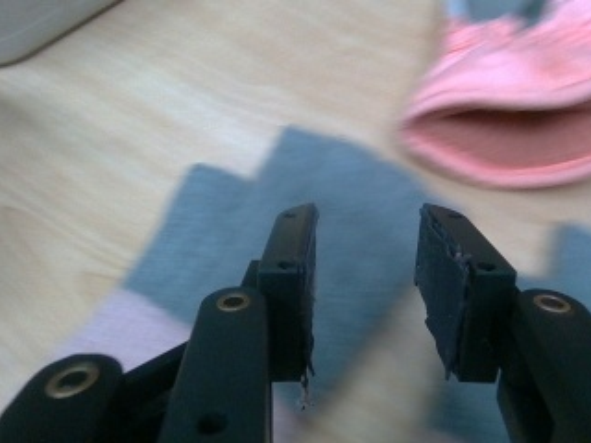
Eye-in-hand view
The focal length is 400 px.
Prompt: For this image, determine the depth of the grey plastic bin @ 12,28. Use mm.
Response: ~234 mm

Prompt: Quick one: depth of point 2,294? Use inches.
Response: ~7 in

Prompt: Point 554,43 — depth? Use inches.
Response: ~6 in

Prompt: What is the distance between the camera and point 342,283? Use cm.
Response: ~15 cm

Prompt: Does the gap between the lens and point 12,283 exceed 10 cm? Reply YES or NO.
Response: YES

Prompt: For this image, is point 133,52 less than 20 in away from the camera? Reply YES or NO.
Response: YES

